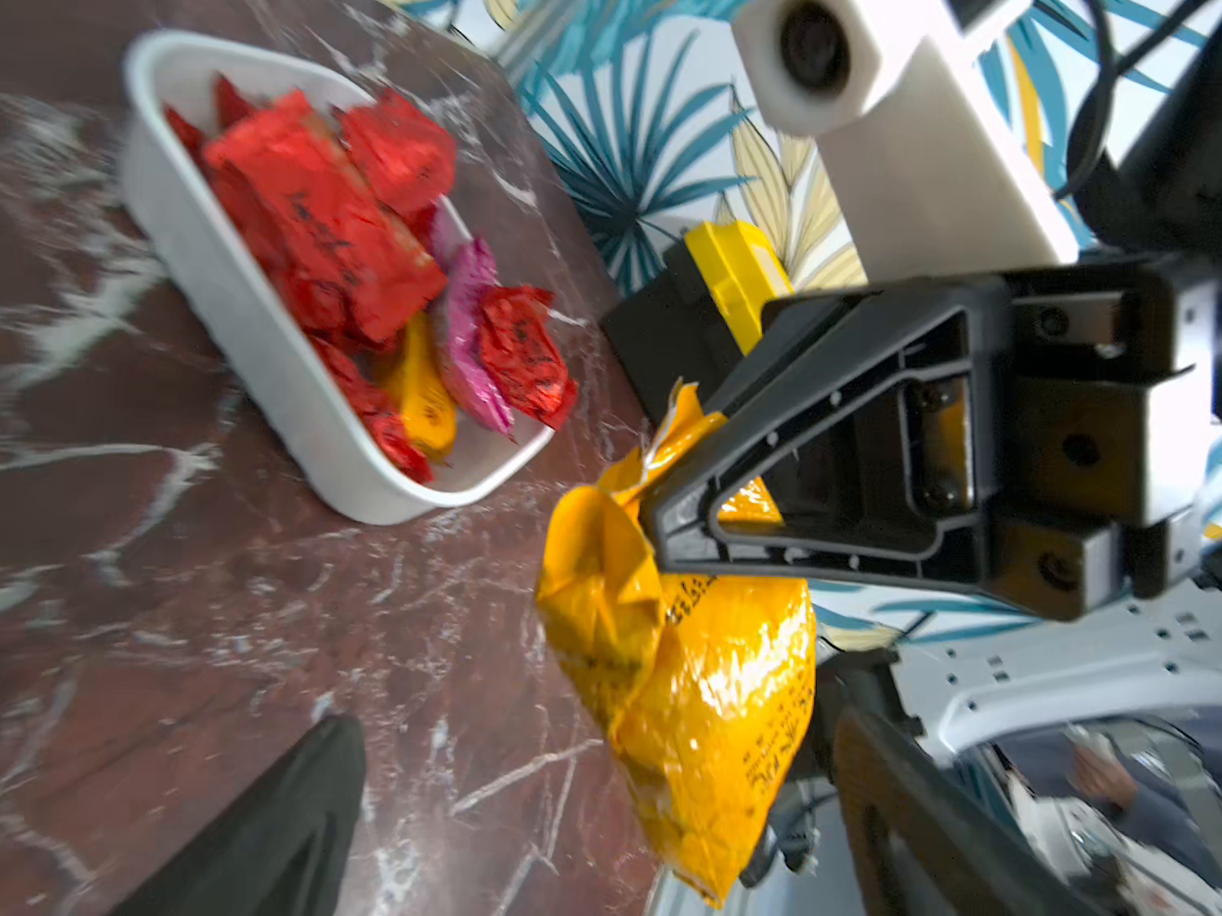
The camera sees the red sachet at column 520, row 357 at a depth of 13.3 inches.
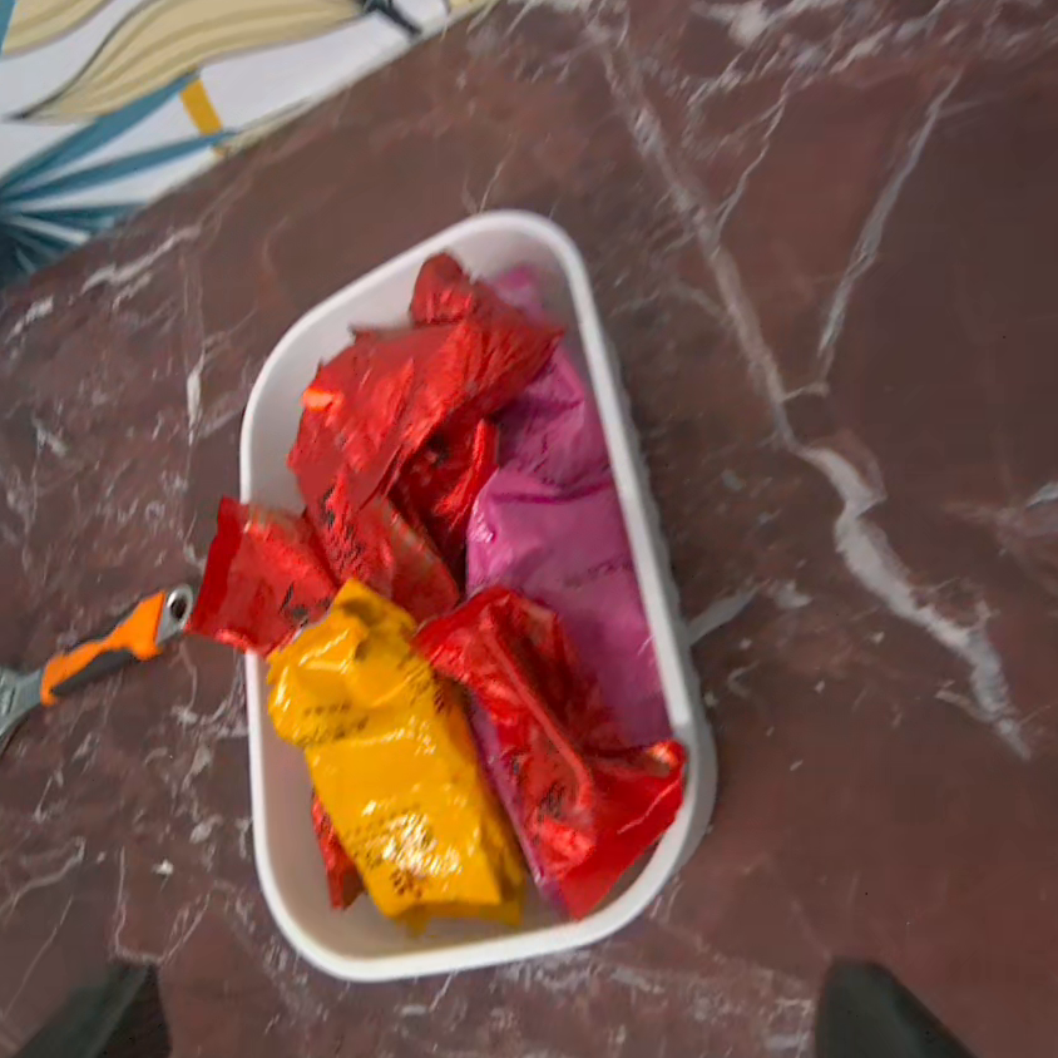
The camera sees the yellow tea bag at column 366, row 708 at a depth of 10.4 inches.
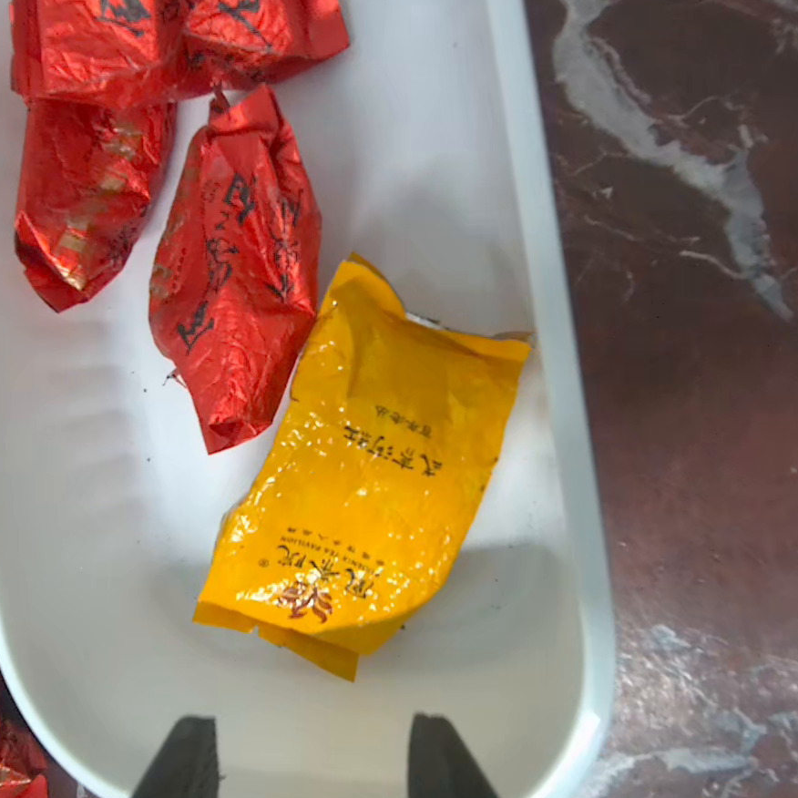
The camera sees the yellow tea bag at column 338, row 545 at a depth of 6.6 inches.
